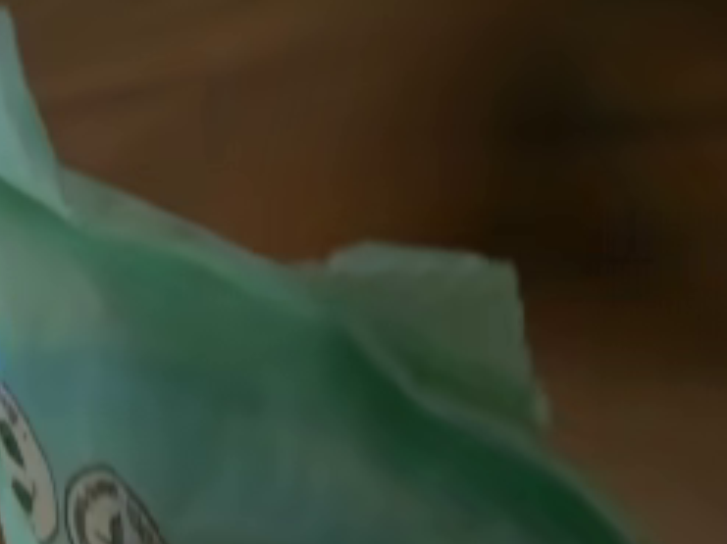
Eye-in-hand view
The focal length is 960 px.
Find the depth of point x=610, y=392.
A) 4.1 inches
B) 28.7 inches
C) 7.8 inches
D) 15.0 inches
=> C
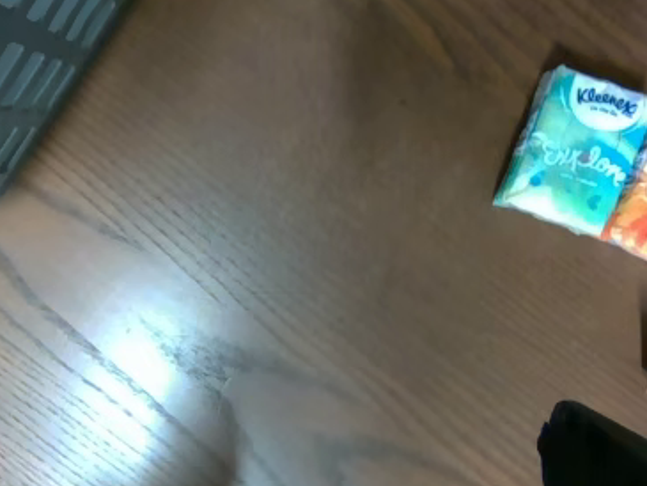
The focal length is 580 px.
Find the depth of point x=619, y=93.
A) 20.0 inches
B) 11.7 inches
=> B
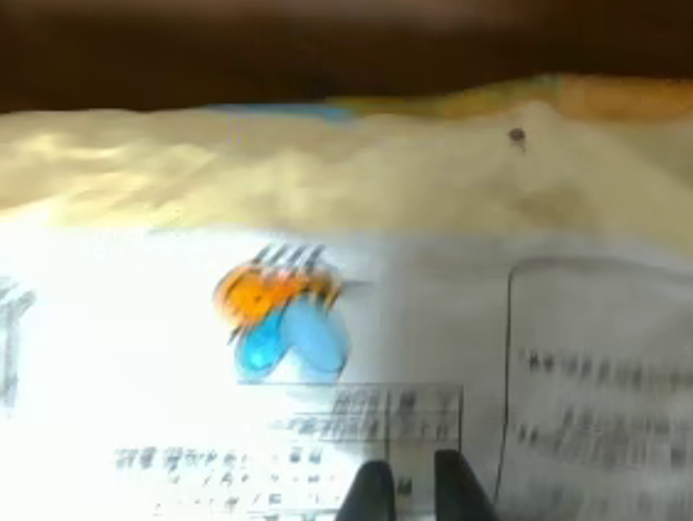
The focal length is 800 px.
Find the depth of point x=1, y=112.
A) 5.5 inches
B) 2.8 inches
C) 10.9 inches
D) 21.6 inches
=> A
